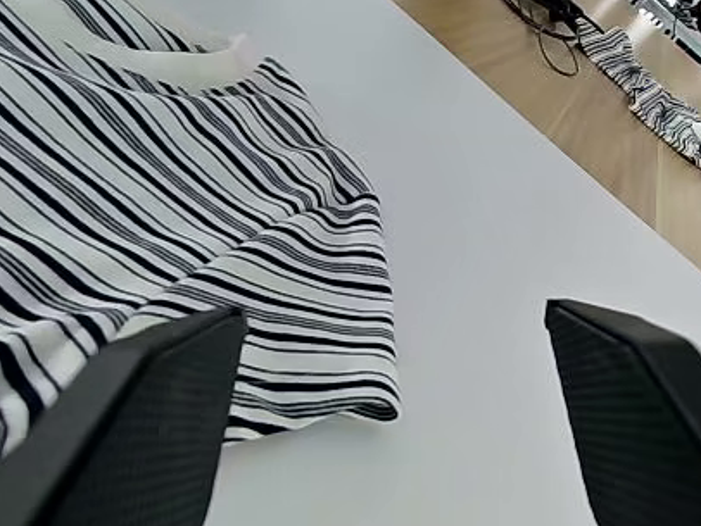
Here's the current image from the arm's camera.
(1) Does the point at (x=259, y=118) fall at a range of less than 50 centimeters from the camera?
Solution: yes
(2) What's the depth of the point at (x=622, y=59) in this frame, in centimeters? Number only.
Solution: 76.4
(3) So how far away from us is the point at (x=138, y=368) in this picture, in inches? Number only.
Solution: 2.8
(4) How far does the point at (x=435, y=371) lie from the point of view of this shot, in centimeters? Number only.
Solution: 21.5
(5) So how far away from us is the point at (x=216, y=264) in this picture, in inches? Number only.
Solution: 7.2
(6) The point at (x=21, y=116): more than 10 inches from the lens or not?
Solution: no
